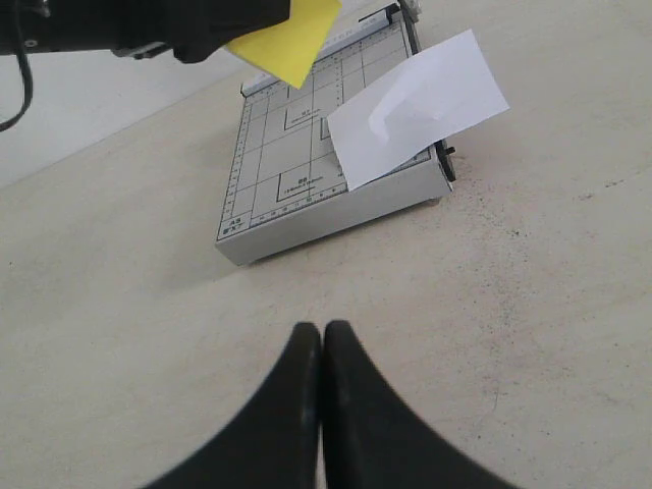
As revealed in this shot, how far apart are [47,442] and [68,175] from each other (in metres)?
0.459

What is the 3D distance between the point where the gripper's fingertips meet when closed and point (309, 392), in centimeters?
3.4

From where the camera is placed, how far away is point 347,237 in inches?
14.66

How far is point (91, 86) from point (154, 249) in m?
0.331

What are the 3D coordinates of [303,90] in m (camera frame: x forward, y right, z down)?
(0.471, -0.020, -0.124)

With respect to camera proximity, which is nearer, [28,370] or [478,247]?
[478,247]

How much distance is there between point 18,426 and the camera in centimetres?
42.2

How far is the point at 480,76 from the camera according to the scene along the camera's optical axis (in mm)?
341

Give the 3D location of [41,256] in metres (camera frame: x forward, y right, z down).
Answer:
(0.615, -0.343, 0.041)

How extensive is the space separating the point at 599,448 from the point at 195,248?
0.351m

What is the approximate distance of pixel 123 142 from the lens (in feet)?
2.381

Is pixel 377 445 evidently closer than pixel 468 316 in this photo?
Yes

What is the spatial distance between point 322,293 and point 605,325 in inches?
6.80

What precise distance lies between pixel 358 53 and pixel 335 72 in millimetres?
28

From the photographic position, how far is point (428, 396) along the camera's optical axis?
0.266 meters

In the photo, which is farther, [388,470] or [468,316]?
[468,316]

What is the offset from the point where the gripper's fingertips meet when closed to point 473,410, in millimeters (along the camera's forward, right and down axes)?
(131, 75, 61)

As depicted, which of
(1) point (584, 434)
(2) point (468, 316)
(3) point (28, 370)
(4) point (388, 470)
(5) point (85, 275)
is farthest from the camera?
(5) point (85, 275)

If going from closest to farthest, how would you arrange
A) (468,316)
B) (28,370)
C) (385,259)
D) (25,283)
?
1. (468,316)
2. (385,259)
3. (28,370)
4. (25,283)

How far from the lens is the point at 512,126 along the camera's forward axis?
0.362 meters

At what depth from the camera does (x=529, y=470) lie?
223mm

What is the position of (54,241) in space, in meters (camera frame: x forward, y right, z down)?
(0.623, -0.331, 0.024)

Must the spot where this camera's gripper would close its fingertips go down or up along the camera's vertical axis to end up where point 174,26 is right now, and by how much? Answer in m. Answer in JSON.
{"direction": "up", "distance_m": 0.132}

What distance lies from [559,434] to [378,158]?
193 millimetres

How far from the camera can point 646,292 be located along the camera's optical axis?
246 millimetres

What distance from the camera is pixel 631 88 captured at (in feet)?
1.088

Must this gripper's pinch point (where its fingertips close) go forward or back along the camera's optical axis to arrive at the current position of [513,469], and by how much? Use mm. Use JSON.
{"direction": "forward", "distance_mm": 106}
